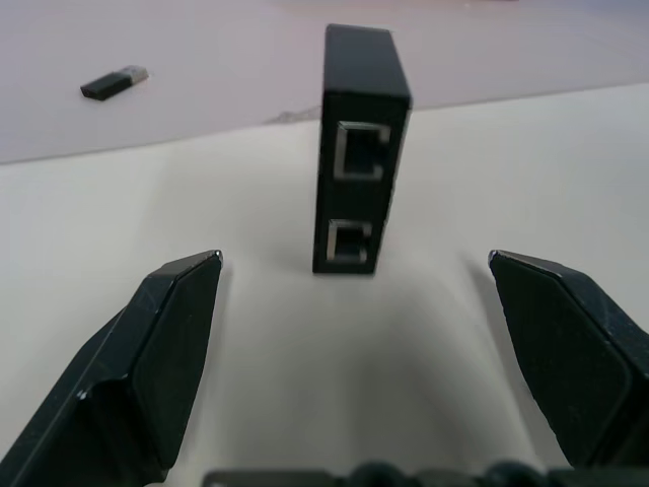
**how far between the spot at (x=615, y=455) and the spot at (x=168, y=433)
Use cm. Say it as you would aloud.**
seven centimetres

**how far between the spot at (x=514, y=392) and the spot at (x=580, y=332)
Use cm. Say it as you would aloud.**
three centimetres

**how far between the spot at (x=211, y=264) and the spot at (x=415, y=425)
Use cm. Say it as you would aloud.**
six centimetres

**What's the distance from my viewpoint to the spot at (x=615, y=455)? Use cm. Say it as you would aloud.**
six centimetres

**camera to the spot at (x=580, y=332) distance pls
Use cm. Say it as you would aloud.**
seven centimetres

**Guess how far the spot at (x=211, y=264) is from the lens. Use cm. Say it as you would aloud.**
nine centimetres

**Is the spot at (x=415, y=425) out past 4.5 centimetres from the camera? Reply YES or NO.**
YES

**What is the distance between the camera and the spot at (x=514, y=392)? Use cm. Say it as you would aloud.**
nine centimetres

